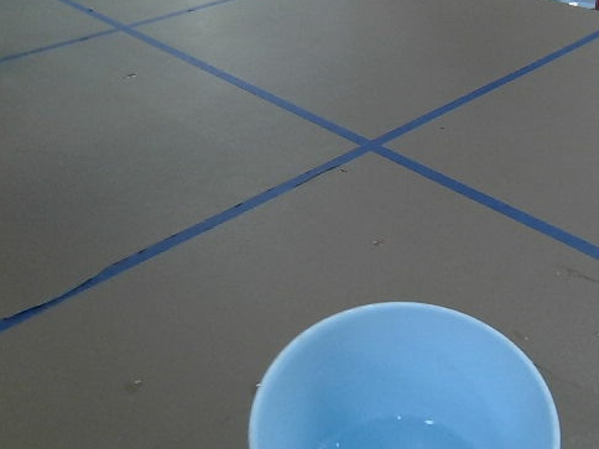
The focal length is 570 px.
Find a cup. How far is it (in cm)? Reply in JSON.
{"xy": [404, 427], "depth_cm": 19.5}
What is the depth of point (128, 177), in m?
0.39
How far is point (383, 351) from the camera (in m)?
0.18
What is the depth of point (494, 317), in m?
0.28
